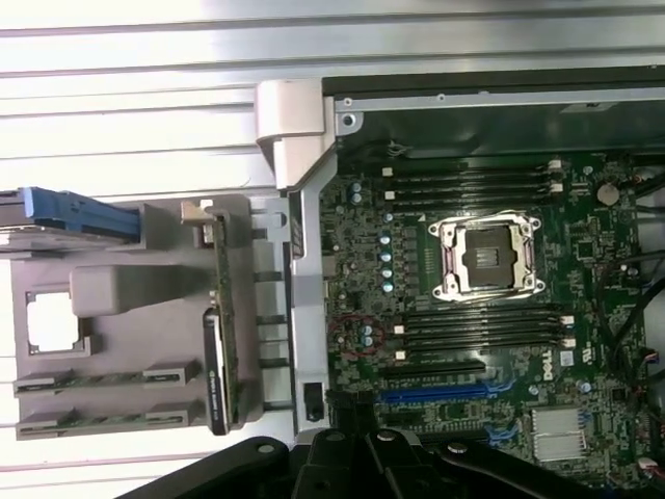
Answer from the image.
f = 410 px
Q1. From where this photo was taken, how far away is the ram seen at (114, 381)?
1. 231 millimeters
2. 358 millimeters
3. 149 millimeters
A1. 2

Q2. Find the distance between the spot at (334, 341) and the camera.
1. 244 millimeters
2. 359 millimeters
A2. 2

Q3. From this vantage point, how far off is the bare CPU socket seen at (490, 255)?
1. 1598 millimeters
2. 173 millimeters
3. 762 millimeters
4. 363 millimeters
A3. 4

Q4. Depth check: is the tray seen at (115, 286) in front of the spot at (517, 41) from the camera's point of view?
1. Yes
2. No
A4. 1

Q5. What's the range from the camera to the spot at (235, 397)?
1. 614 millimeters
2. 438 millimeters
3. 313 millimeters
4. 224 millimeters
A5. 3

